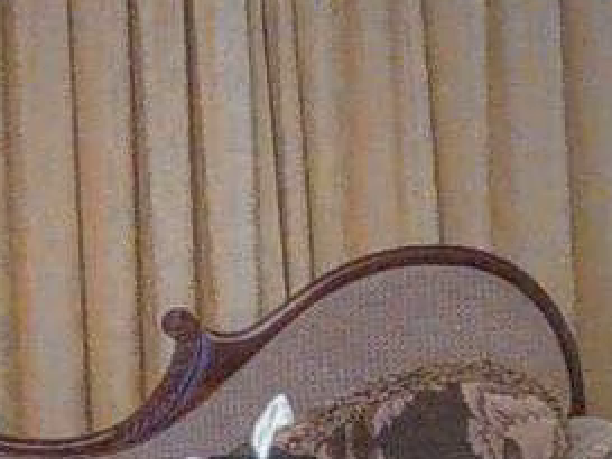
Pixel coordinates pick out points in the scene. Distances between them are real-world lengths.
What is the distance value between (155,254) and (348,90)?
26.96 inches

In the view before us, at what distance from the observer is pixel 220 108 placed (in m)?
2.331

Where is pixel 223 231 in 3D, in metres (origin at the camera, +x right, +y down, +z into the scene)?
(-0.221, 0.007, 2.311)

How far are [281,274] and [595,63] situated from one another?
1.005 metres

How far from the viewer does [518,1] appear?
244.6 cm

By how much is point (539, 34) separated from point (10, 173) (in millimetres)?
1466

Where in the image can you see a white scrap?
[270, 426]

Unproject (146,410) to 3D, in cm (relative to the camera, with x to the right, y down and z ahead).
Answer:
(-33.3, 38.0, 180.1)

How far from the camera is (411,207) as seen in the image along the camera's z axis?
2.393 meters

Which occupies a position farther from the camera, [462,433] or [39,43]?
[39,43]

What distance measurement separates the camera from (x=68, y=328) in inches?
90.42

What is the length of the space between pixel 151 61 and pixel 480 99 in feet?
2.907

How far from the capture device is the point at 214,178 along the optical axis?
2.322 meters

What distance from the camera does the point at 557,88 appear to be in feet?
7.917

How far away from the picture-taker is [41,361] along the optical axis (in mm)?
2292

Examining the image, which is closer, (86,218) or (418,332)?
(418,332)

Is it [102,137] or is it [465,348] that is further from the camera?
[102,137]

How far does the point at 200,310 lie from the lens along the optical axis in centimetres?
233.3
